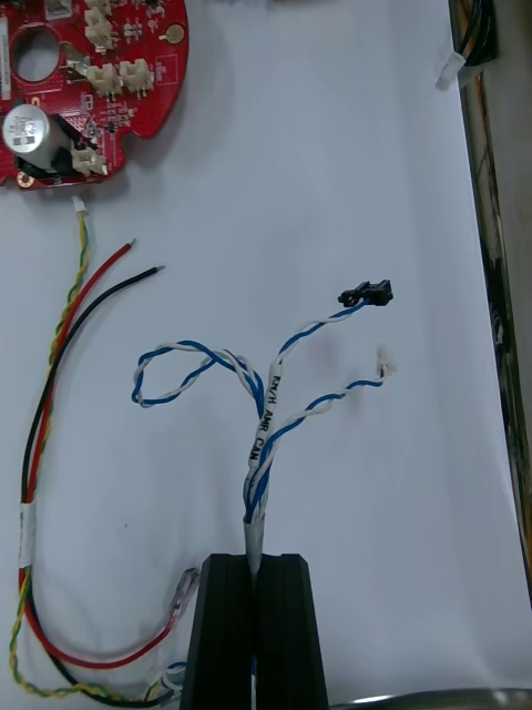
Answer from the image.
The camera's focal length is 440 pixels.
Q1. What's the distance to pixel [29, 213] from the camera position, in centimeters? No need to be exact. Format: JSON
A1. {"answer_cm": 16}

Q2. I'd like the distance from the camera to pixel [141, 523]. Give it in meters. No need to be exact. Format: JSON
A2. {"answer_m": 0.16}

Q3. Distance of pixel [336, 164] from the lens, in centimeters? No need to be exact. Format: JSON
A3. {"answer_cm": 16}

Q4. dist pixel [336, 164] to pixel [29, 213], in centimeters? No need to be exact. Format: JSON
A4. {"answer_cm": 11}

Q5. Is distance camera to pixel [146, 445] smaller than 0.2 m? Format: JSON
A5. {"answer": true}

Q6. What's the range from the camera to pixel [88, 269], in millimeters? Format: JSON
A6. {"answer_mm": 158}

